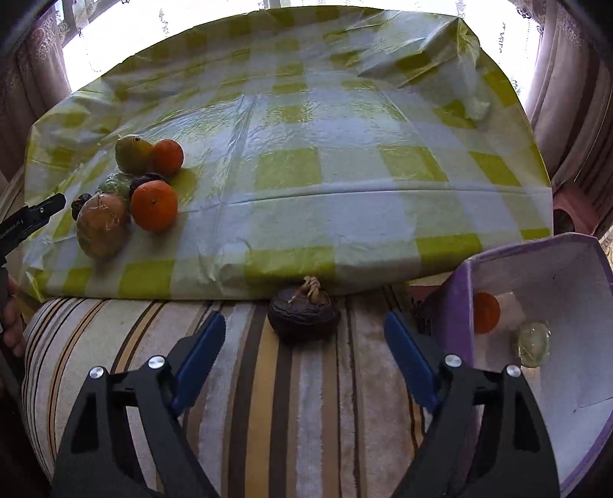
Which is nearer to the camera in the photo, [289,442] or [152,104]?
[289,442]

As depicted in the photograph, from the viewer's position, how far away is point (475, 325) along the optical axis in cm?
18.7

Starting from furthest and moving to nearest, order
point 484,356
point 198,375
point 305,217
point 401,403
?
1. point 484,356
2. point 305,217
3. point 401,403
4. point 198,375

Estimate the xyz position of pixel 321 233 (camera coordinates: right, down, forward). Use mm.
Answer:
(10, -13, 157)

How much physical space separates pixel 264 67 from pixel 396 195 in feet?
1.433

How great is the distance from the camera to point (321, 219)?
163mm

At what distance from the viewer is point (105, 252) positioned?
153 mm

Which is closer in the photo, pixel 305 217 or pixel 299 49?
pixel 305 217

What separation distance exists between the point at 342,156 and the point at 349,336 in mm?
153

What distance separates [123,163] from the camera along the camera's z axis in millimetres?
186

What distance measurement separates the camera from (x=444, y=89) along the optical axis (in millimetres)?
242

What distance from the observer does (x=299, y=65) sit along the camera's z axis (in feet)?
1.221

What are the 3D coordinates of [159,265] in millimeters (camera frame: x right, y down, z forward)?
(-110, 10, 155)

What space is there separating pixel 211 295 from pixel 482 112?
1.229 feet

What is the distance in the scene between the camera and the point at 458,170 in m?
0.185

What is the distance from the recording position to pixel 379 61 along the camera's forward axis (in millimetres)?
299

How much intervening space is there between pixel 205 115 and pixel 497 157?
1.336 feet

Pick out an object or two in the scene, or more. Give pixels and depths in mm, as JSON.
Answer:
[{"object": "dry stem", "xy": [312, 292], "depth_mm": 132}, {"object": "orange fruit", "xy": [487, 312], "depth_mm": 182}, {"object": "purple box", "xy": [456, 307], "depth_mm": 123}]
